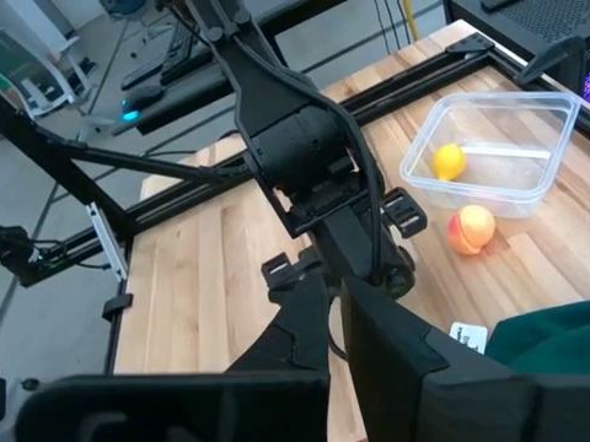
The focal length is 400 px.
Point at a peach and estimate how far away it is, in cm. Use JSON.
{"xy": [471, 222], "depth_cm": 44.7}
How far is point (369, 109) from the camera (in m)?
0.71
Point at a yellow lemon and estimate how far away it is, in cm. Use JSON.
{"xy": [450, 161], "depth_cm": 52.1}
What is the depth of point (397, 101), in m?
0.69
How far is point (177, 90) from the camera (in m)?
1.02
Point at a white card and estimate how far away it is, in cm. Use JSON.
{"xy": [471, 330], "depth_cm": 41.2}
